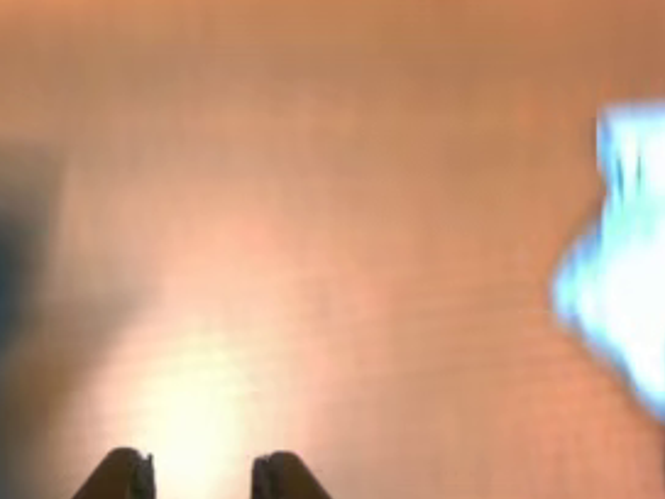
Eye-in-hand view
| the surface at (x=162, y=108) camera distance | 18 inches |
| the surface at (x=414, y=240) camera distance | 18 inches |
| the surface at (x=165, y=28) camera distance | 19 inches |
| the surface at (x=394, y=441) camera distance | 17 inches |
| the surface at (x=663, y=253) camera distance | 17 inches |
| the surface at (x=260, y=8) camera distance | 19 inches |
